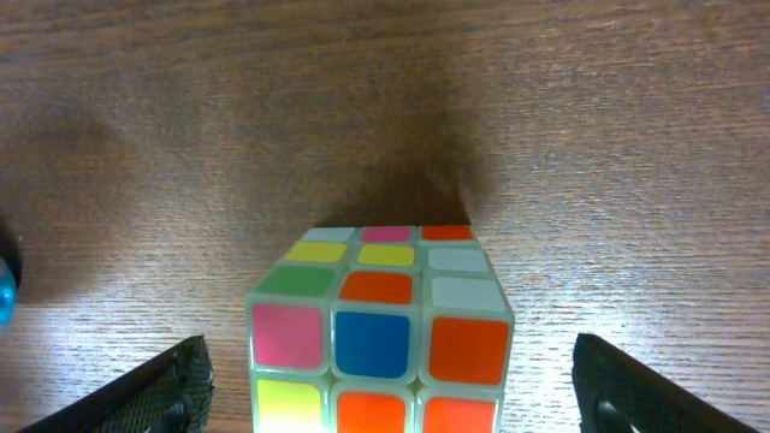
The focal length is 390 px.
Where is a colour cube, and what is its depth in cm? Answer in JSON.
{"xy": [380, 314], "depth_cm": 7.8}
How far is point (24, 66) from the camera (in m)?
0.13
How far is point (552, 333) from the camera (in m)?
0.14
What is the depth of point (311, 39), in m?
0.12
